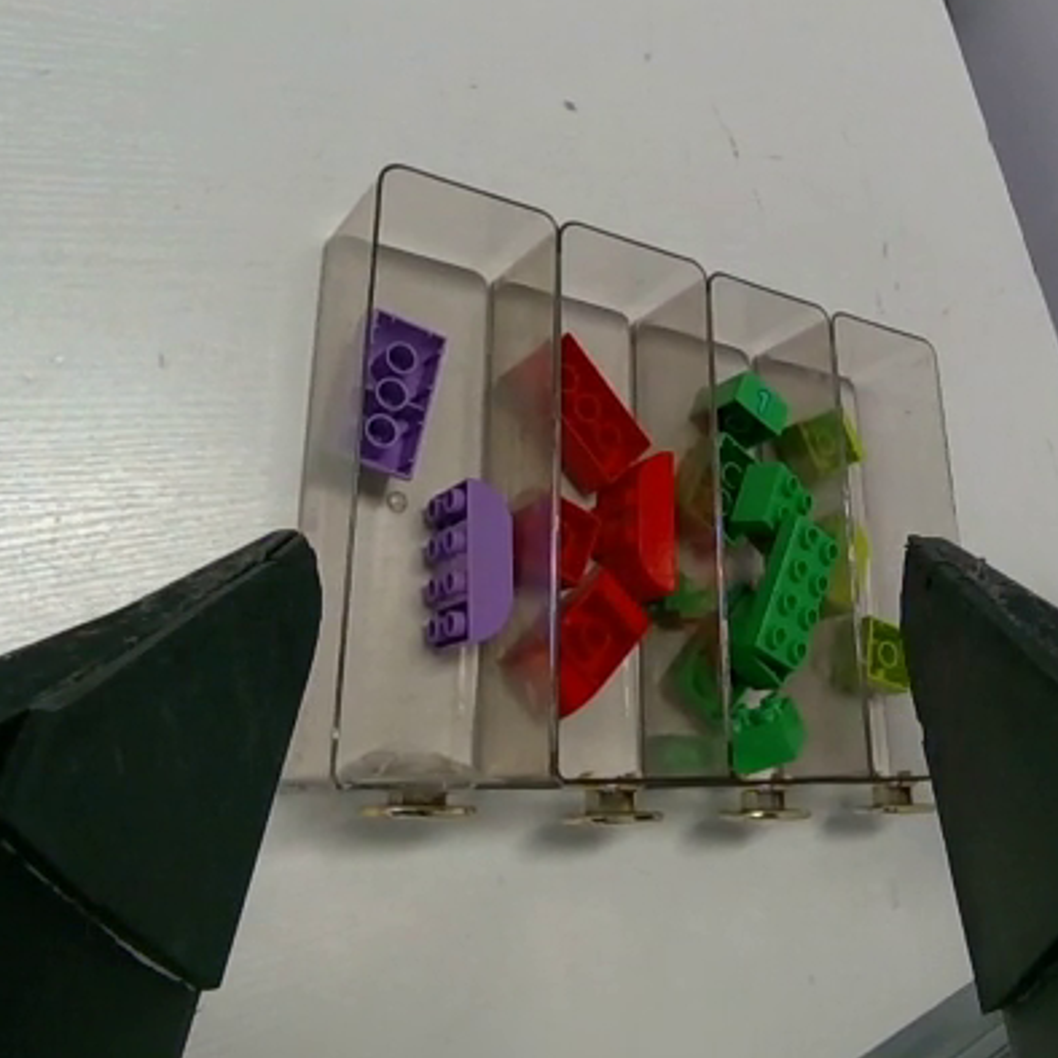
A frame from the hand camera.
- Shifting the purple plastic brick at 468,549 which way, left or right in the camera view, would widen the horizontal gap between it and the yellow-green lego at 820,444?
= left
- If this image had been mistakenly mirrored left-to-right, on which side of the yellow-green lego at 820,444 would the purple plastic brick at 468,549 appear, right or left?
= right
